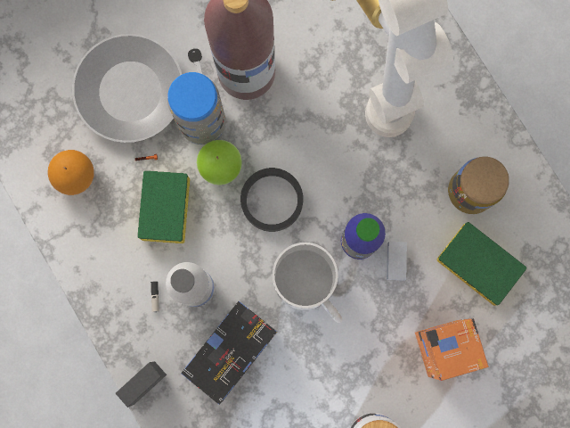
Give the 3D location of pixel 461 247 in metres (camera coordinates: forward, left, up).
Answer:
(1.335, -0.257, -0.049)

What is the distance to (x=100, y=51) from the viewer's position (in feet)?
4.531

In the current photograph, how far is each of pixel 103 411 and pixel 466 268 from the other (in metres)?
1.171

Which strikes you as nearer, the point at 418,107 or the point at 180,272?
the point at 180,272

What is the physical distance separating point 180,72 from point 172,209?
20.8cm

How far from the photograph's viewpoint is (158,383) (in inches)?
52.55

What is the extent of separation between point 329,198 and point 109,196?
328mm

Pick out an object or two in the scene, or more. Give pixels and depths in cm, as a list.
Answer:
- box (141,383): 127.5 cm
- plate (125,87): 138.9 cm

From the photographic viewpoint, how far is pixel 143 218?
1328 mm

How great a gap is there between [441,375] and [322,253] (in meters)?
0.239

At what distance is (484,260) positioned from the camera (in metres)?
1.333

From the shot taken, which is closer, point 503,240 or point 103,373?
point 503,240

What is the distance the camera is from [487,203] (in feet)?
4.183

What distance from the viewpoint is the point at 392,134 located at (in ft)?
4.456

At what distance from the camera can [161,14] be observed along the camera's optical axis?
1408 mm

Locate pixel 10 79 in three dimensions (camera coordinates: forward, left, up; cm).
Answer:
(139.5, 41.7, 20.3)

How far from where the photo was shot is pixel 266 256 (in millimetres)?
1359

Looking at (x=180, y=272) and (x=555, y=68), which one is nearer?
(x=180, y=272)
